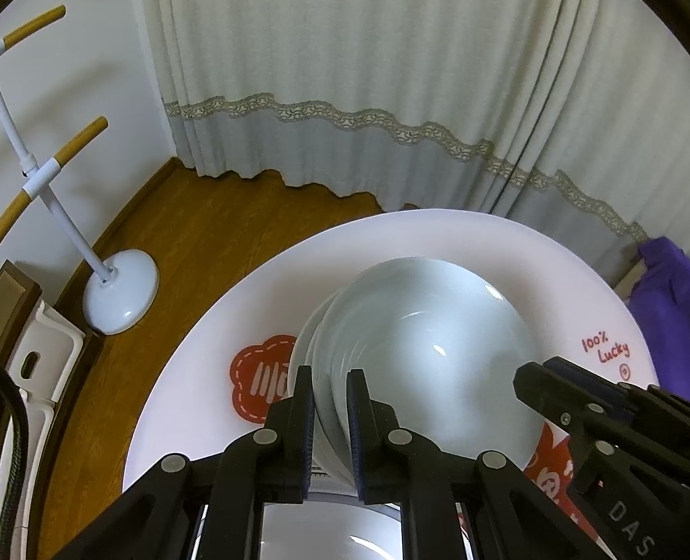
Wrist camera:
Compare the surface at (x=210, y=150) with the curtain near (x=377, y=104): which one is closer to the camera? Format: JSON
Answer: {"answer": "curtain near (x=377, y=104)"}
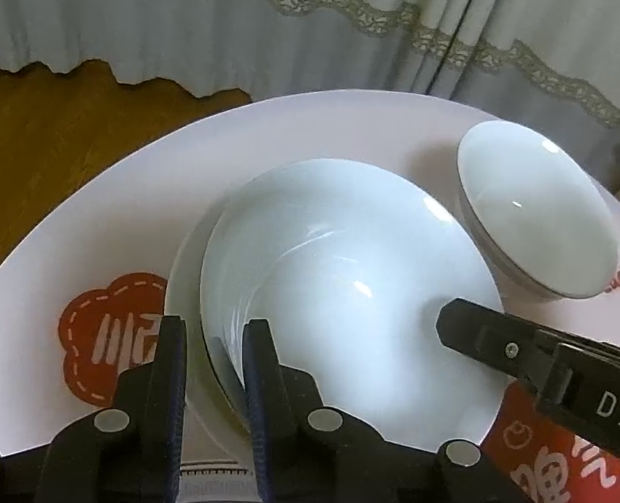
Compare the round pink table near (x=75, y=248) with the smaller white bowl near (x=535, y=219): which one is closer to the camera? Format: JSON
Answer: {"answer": "round pink table"}
